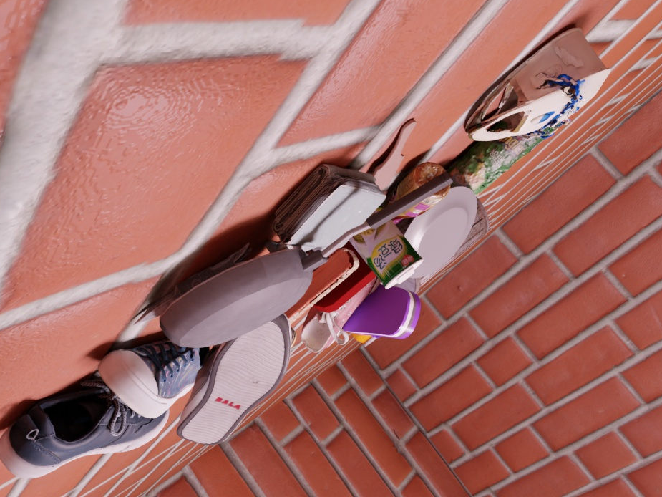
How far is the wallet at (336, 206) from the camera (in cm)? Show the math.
Opposite edges: (289, 245), (362, 172)
Real size parallel to the image plane ~ 11.7 cm
Size in the image = sqrt((362 - 289)**2 + (245 - 172)**2) = 103 px
Focal length ~ 660 px
Distance from the camera = focal length * real size / size in the image = 660 * 11.7 / 103 = 75.0 cm
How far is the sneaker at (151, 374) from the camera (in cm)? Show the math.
Opposite edges: (97, 367), (201, 367)
Real size parallel to the image plane ~ 12.8 cm
Size in the image = 201 - 97 = 104 px
Distance from the camera = focal length * real size / size in the image = 660 * 12.8 / 104 = 81.2 cm
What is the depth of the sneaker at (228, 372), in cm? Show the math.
Opposite edges: (287, 318), (180, 437)
Real size parallel to the image plane ~ 22.8 cm
Size in the image = sqrt((287 - 180)**2 + (437 - 318)**2) = 160 px
Distance from the camera = focal length * real size / size in the image = 660 * 22.8 / 160 = 94.0 cm
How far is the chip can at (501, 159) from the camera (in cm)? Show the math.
Opposite edges: (474, 193), (567, 119)
Real size parallel to the image plane ~ 19.8 cm
Size in the image = sqrt((567 - 474)**2 + (193 - 119)**2) = 119 px
Distance from the camera = focal length * real size / size in the image = 660 * 19.8 / 119 = 109.8 cm
